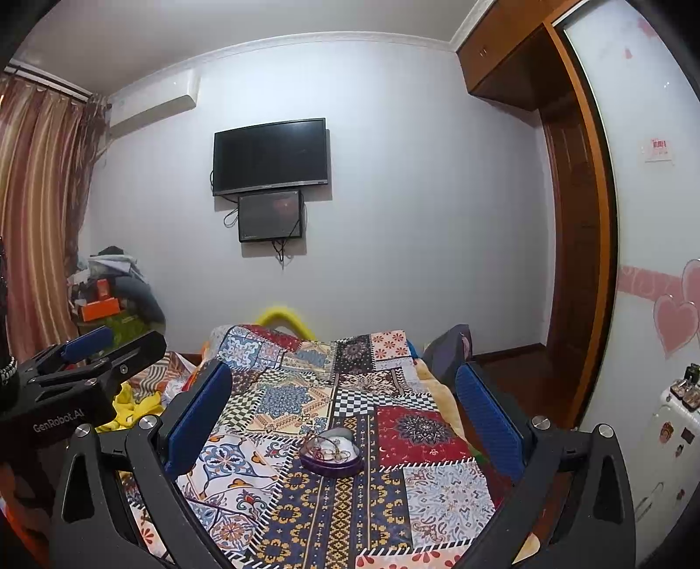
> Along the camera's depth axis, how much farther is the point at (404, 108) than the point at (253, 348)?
0.62 metres
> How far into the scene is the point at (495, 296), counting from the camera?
1.73 metres
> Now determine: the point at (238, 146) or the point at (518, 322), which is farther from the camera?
the point at (518, 322)
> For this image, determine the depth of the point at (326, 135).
1.45 metres
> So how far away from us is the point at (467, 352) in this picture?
1.48 metres
